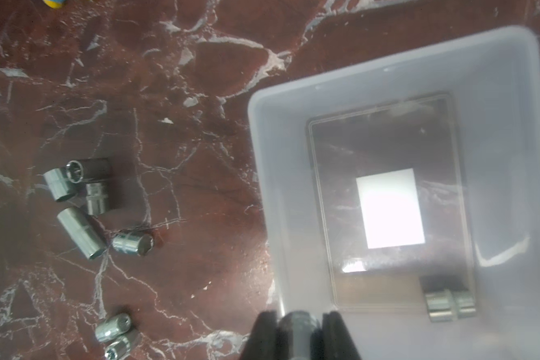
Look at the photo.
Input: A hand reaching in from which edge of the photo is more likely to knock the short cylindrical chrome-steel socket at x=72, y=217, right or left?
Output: left
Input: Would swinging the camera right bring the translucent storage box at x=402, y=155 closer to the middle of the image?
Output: yes
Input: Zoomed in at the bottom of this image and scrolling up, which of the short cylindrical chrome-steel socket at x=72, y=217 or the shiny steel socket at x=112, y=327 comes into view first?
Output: the shiny steel socket
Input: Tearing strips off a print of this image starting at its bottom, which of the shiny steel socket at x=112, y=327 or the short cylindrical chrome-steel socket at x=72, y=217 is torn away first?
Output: the shiny steel socket
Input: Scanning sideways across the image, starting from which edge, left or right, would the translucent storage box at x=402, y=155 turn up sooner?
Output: right
